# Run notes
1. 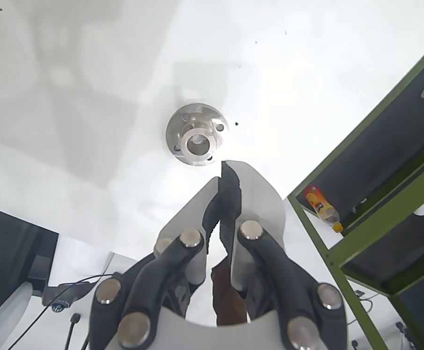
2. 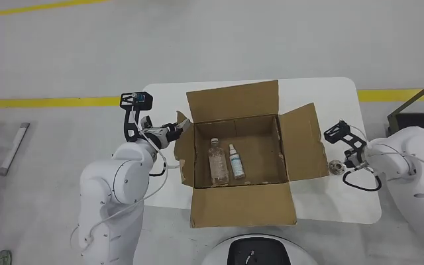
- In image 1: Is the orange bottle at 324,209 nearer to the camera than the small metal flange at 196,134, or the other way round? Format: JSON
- {"estimate": "small metal flange"}
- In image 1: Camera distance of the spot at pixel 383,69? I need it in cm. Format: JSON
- {"estimate_cm": 17.8}
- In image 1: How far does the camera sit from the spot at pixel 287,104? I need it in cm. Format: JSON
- {"estimate_cm": 19.0}
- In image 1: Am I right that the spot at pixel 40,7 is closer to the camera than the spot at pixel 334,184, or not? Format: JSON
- {"estimate": true}
